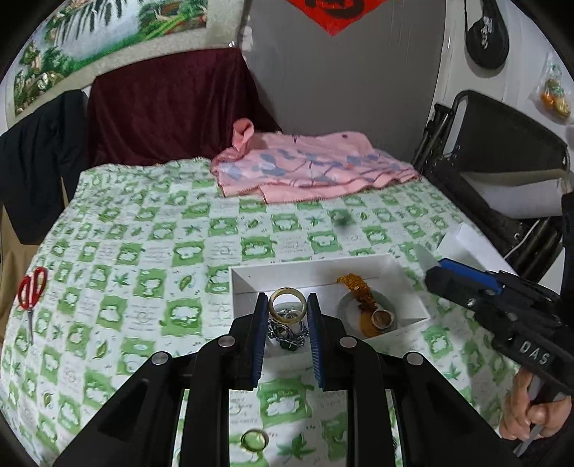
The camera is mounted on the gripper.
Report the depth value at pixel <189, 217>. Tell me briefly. About 32.4 cm from the camera.
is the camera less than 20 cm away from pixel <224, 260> no
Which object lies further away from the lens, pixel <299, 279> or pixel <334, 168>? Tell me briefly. Pixel <334, 168> lies farther out.
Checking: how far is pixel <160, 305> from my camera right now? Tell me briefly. 20.9 cm, roughly.
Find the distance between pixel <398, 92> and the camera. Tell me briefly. The depth is 62.0 cm.
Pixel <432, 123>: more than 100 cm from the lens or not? no
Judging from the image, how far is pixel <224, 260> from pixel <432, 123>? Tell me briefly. Roughly 87.5 cm.
